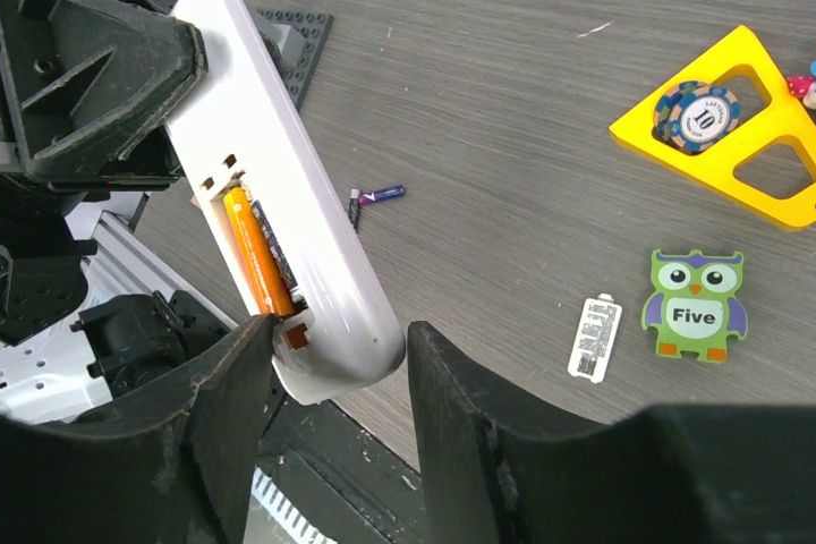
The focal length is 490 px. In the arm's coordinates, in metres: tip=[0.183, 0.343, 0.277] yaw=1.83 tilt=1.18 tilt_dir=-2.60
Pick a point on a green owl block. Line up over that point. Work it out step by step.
Green owl block: at (693, 311)
Spot straight below the gripper: (337, 328)
Offset right in the picture ≈ 0.100 m
Offset up in the picture ≈ 0.027 m
Picture right, in the arm's axes = (cos(yaw), sin(yaw)) = (cos(1.83), sin(1.83)) = (-0.256, 0.967)
Picture up, in the arm's axes = (-sin(yaw), cos(yaw)) = (-0.967, -0.256)
Move = offset right × picture right + offset up × picture up = 0.100 × (-0.256, 0.967) + 0.027 × (-0.967, -0.256) = (-0.052, 0.090) m
New position = tip + move = (0.183, 0.343) + (-0.052, 0.090) = (0.131, 0.433) m
Distance to move = √((-0.052)² + 0.090²) = 0.104 m
Lined up already (within 0.02 m)? 0.104 ≥ 0.02, so no
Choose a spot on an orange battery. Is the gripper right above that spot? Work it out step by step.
Orange battery: at (269, 289)
Spot straight below the gripper: (337, 328)
Offset right in the picture ≈ -0.015 m
Offset up in the picture ≈ 0.011 m
Picture right, in the arm's axes = (cos(yaw), sin(yaw)) = (cos(1.83), sin(1.83)) = (-0.256, 0.967)
Picture up, in the arm's axes = (-sin(yaw), cos(yaw)) = (-0.967, -0.256)
Move = offset right × picture right + offset up × picture up = -0.015 × (-0.256, 0.967) + 0.011 × (-0.967, -0.256) = (-0.007, -0.017) m
New position = tip + move = (0.183, 0.343) + (-0.007, -0.017) = (0.176, 0.326) m
Distance to move = √((-0.007)² + (-0.017)²) = 0.018 m
Lined up (within 0.02 m)? 0.018 < 0.02, so yes
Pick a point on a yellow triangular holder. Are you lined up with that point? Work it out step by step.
Yellow triangular holder: at (736, 57)
Spot straight below the gripper: (337, 328)
Offset right in the picture ≈ 0.141 m
Offset up in the picture ≈ 0.189 m
Picture right, in the arm's axes = (cos(yaw), sin(yaw)) = (cos(1.83), sin(1.83)) = (-0.256, 0.967)
Picture up, in the arm's axes = (-sin(yaw), cos(yaw)) = (-0.967, -0.256)
Move = offset right × picture right + offset up × picture up = 0.141 × (-0.256, 0.967) + 0.189 × (-0.967, -0.256) = (-0.219, 0.088) m
New position = tip + move = (0.183, 0.343) + (-0.219, 0.088) = (-0.036, 0.431) m
Distance to move = √((-0.219)² + 0.088²) = 0.236 m
Lined up (within 0.02 m)? 0.236 ≥ 0.02, so no
